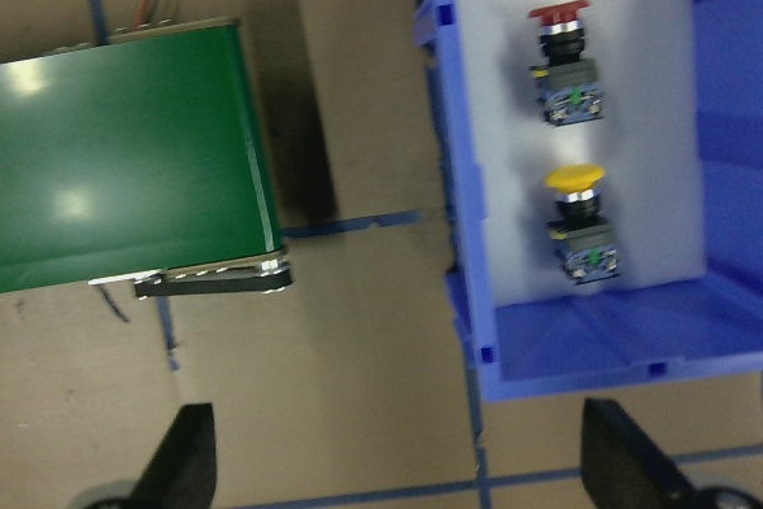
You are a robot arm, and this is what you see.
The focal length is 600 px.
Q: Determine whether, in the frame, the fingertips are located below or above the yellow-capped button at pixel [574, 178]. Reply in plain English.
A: The fingertips appear below the yellow-capped button at pixel [574, 178] in the frame.
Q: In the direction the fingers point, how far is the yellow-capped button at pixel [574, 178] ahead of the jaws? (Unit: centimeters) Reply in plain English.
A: 24.8 cm or so.
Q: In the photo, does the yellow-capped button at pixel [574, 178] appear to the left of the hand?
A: no
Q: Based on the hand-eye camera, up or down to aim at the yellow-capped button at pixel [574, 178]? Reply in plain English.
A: Camera frame says up.
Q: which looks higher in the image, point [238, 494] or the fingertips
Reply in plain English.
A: The fingertips are higher in the image.
